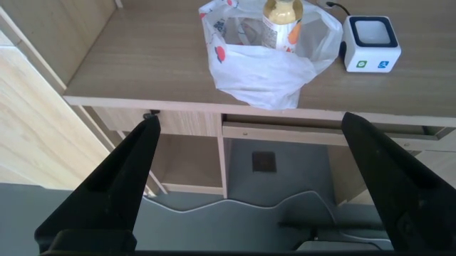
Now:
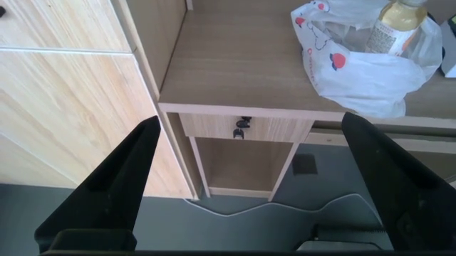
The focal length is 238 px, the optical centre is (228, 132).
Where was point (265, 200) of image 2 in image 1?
[220, 197]
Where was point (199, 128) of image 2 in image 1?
[118, 121]
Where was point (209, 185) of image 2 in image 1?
[161, 181]
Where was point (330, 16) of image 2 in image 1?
[241, 11]
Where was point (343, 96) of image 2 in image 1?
[235, 88]
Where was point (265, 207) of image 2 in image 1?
[221, 203]
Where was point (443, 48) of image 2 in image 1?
[344, 43]
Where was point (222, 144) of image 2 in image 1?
[180, 141]
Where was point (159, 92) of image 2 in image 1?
[67, 86]
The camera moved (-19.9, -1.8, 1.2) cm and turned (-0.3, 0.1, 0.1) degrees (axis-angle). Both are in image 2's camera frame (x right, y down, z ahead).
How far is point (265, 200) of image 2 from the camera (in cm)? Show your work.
In image 1: (220, 197)
Lens distortion: small
Corrected for the turn = (220, 197) rotated by (0.3, -0.1, -0.1) degrees = (220, 196)
Parallax in x = 220 − 265 = -45 px
Pixels from centre = 220 − 228 = -8 px
Depth = (focal length × move right − pixels from centre × move ahead) / parallax = (238 × (-19.9) − (-8) × 1.2) / (-45) = (-4736.2 − (-9.6)) / (-45) = -4726.6 / (-45) = 105.0 cm
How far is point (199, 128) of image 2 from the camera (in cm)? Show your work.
In image 1: (118, 121)
Lens distortion: small
Corrected for the turn = (118, 121) rotated by (0.3, -0.1, -0.1) degrees = (117, 120)
Parallax in x = 117 − 199 = -82 px
Pixels from centre = 117 − 228 = -111 px
Depth = (focal length × move right − pixels from centre × move ahead) / parallax = (238 × (-19.9) − (-111) × 1.2) / (-82) = (-4736.2 − (-133.2)) / (-82) = -4603 / (-82) = 56.1 cm
